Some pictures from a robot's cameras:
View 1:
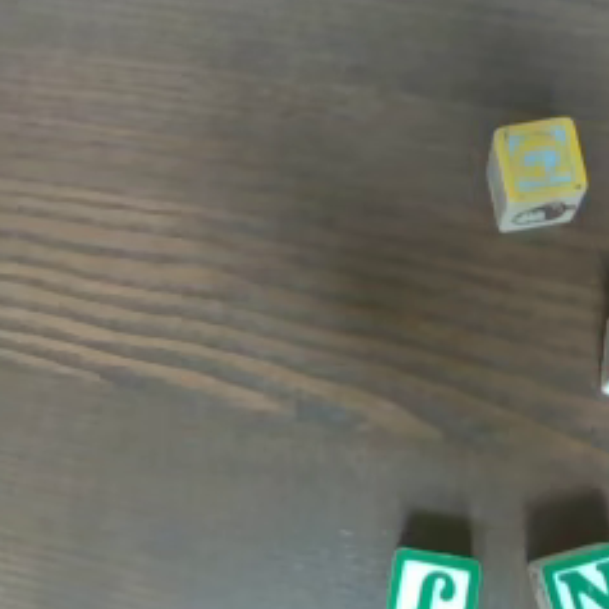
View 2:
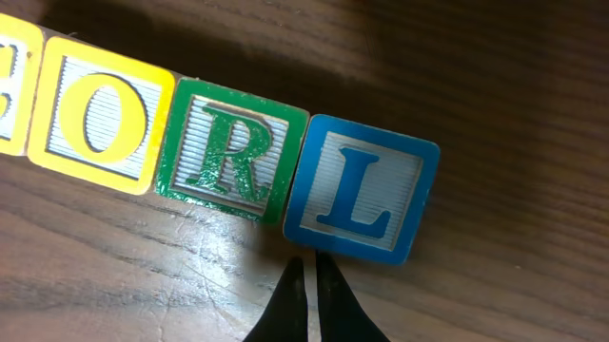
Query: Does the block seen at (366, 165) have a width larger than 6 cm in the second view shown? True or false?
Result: false
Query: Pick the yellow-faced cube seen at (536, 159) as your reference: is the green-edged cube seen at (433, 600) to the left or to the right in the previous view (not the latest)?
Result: left
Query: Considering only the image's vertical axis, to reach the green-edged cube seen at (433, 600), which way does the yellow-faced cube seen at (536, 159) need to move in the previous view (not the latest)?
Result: down
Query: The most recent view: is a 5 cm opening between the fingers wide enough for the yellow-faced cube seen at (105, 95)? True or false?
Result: true
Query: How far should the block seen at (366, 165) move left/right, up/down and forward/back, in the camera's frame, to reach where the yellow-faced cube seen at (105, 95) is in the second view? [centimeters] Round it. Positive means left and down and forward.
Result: (6, -2, 0)
